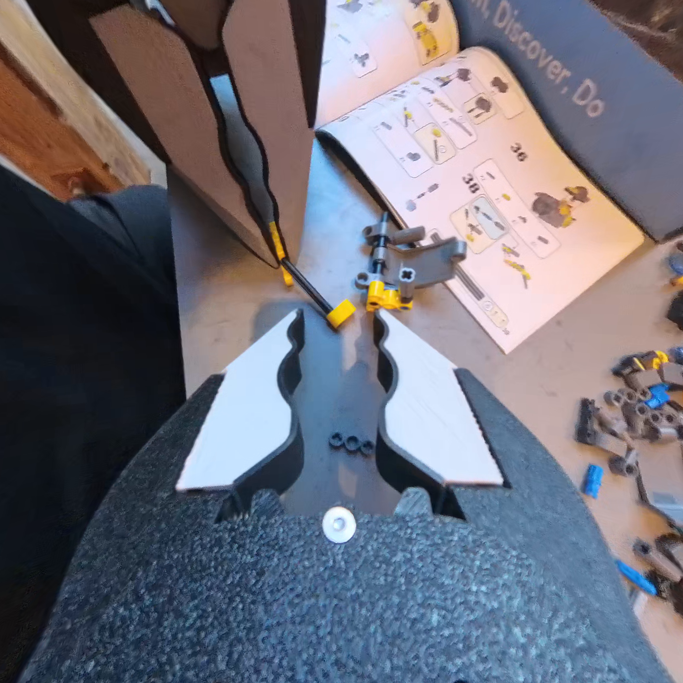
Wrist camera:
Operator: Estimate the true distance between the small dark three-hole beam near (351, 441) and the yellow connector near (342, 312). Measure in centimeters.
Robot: 6.7 cm.
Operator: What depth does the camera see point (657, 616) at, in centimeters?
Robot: 13.5 cm.
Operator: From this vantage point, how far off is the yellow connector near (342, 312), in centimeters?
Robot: 15.2 cm.
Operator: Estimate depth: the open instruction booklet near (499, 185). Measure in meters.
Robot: 0.181 m.
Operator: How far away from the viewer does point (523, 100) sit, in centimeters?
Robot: 18.9 cm.
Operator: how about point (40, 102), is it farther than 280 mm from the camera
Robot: Yes.
